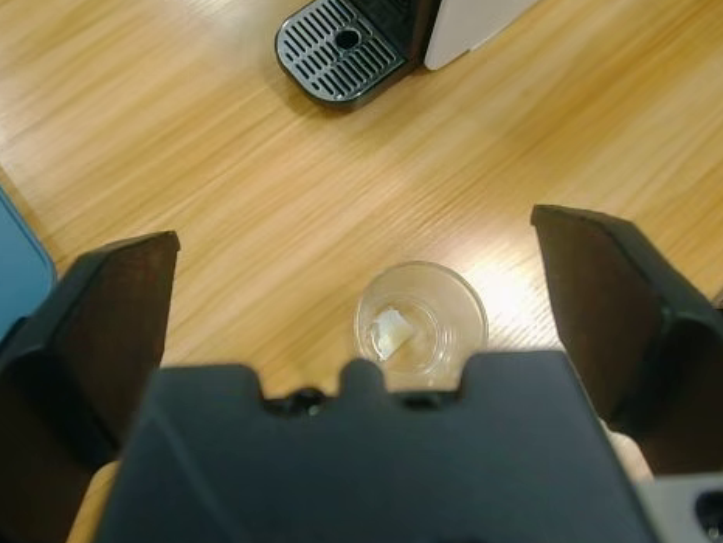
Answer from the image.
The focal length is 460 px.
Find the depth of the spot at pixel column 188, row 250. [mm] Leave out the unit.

329

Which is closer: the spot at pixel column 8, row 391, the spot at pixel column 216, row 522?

spot at pixel column 216, row 522

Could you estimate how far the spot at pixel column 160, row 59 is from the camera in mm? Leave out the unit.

358

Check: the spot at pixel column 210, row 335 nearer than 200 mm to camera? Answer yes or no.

No.

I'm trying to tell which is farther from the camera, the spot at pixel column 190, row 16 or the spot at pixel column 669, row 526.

spot at pixel column 190, row 16

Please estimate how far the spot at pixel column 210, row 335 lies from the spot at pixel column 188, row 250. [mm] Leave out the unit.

64

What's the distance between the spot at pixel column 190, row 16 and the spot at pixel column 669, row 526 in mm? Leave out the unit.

431

